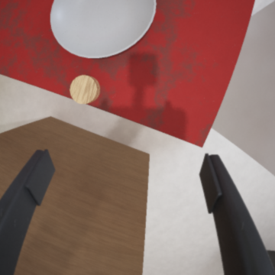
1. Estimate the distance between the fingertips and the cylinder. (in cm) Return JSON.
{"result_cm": 24.6}
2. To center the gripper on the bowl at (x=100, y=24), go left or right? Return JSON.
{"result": "left"}
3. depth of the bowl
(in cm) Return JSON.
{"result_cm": 29.4}
